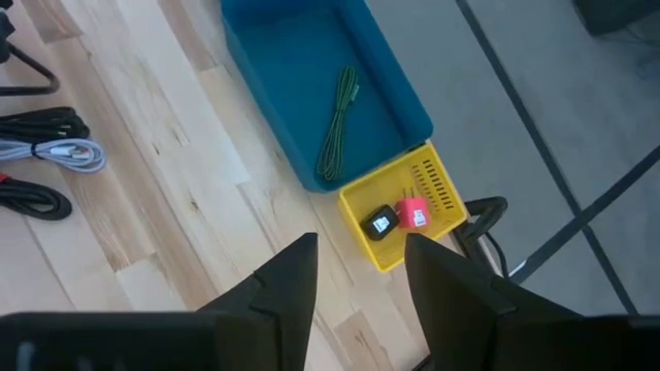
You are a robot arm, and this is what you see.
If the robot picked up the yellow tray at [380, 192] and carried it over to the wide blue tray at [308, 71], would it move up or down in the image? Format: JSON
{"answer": "up"}
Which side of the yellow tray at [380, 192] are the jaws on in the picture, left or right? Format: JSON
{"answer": "left"}
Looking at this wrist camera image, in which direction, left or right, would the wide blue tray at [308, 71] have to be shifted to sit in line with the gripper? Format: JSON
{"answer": "right"}
